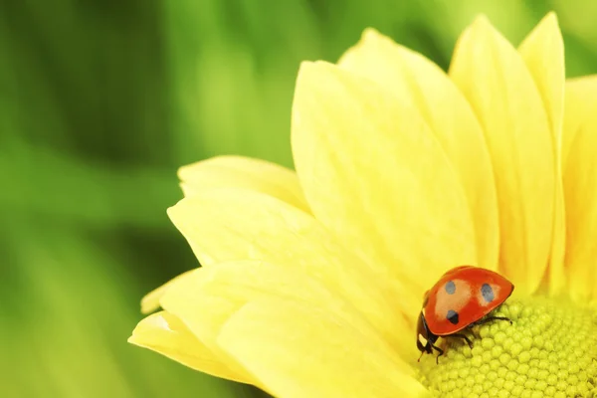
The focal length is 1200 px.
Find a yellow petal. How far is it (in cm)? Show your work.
Position in the image: (552, 97)
Endpoints: (544, 19), (560, 292)
Size in pixels = sqrt((560 - 544)^2 + (292 - 19)^2) = 273 px
Actual size: about 1.8 cm
Depth = focal length * actual size / size in pixels = 1200 * 1.8 / 273 = 7.9 cm
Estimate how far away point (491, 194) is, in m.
0.081
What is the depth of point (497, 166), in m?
0.082
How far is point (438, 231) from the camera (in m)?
0.082
